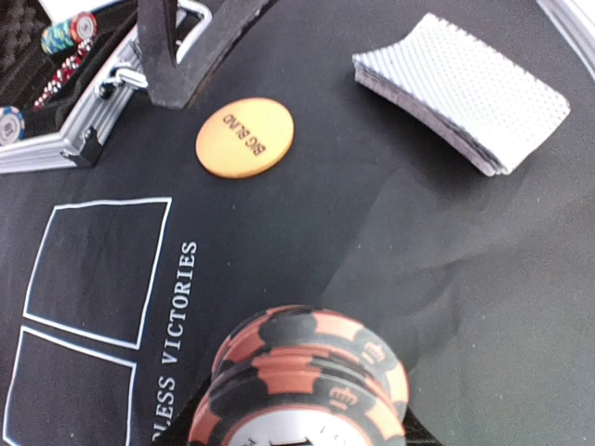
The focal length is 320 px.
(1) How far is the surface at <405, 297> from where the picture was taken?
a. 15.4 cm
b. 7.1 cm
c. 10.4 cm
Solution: c.
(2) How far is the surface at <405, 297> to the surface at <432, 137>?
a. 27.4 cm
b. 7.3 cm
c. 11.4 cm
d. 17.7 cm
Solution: b.
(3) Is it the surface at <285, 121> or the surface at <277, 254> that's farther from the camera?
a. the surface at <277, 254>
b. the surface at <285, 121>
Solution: b.
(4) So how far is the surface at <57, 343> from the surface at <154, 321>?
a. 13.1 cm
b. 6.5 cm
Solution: b.
